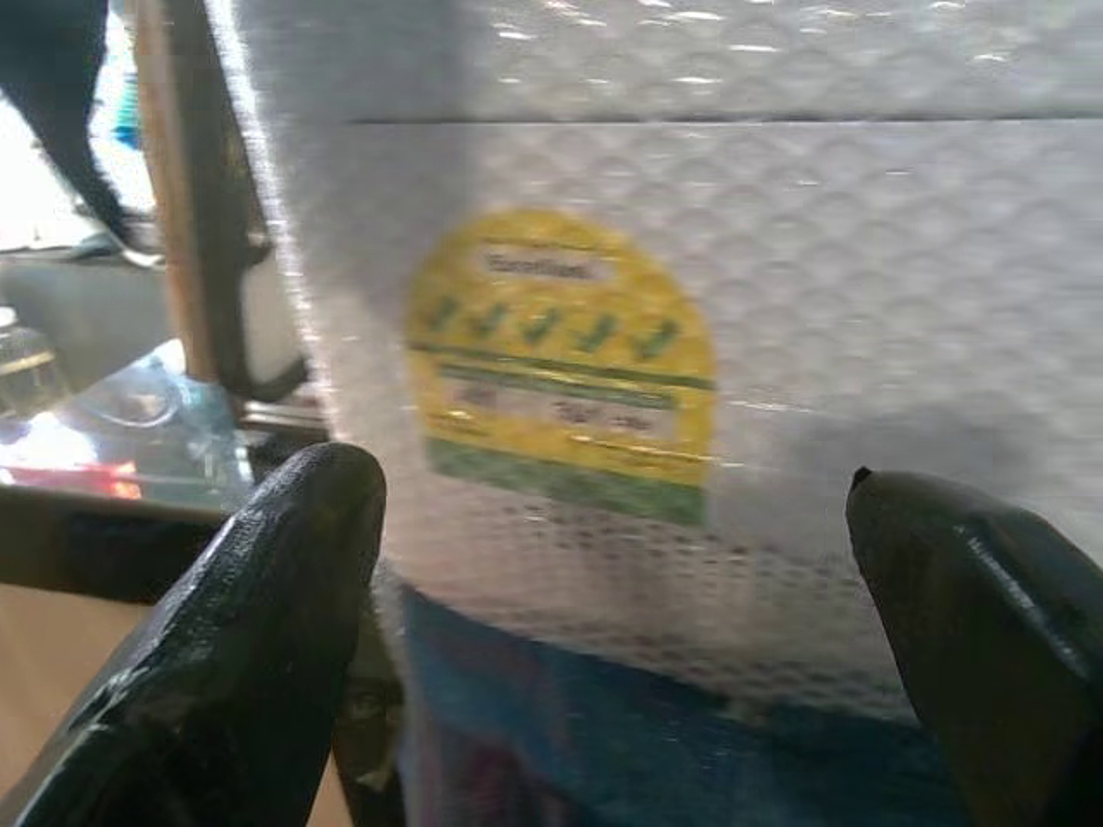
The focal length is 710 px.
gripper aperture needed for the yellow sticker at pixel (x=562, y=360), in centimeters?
Around 7.8 cm
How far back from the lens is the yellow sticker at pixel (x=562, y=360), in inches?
Around 6.5 in
